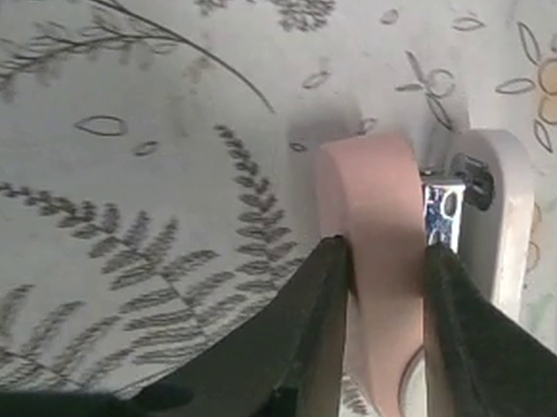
lens-to-point at [538, 14] distance (cm) ... 16.8
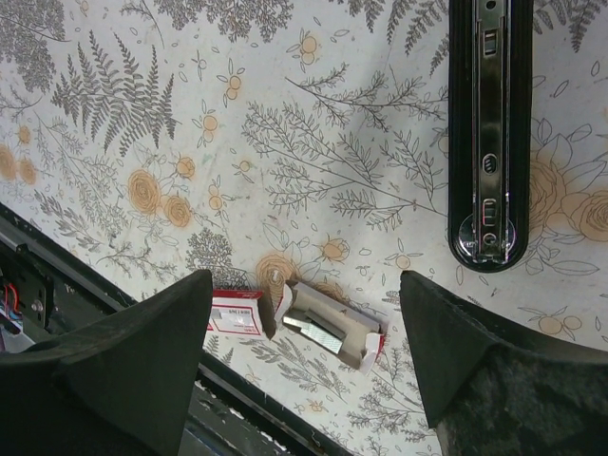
lens-to-point at [224, 291] distance (cm) ... 30.0
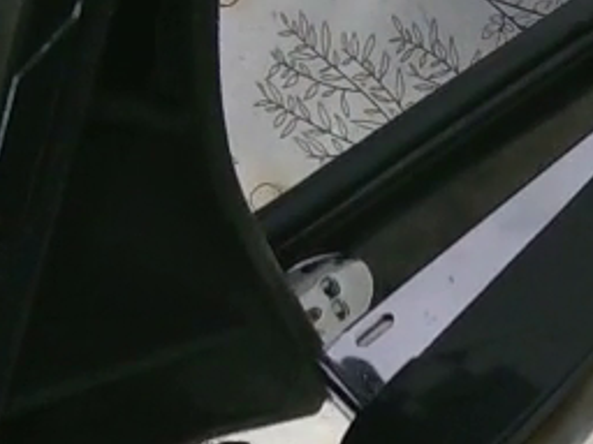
lens-to-point at [406, 304] distance (cm) ... 15.9
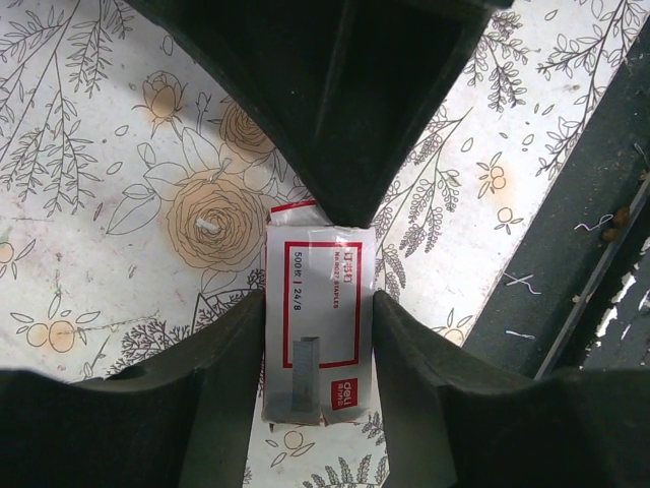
lens-to-point at [370, 302] distance (cm) ... 13.5
